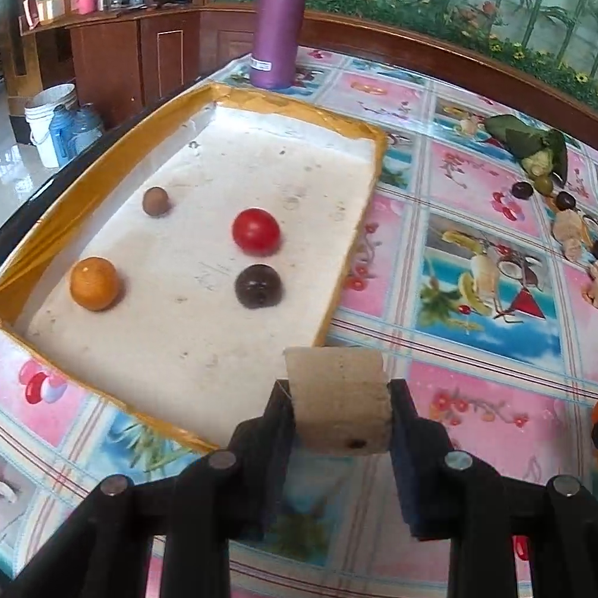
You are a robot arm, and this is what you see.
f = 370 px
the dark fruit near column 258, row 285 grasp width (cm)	2.8
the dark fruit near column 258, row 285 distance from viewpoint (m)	0.202
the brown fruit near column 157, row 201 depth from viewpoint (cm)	23.3
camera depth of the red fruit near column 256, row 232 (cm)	22.5
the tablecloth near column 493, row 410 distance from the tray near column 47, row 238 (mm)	298
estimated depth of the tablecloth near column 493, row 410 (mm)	201
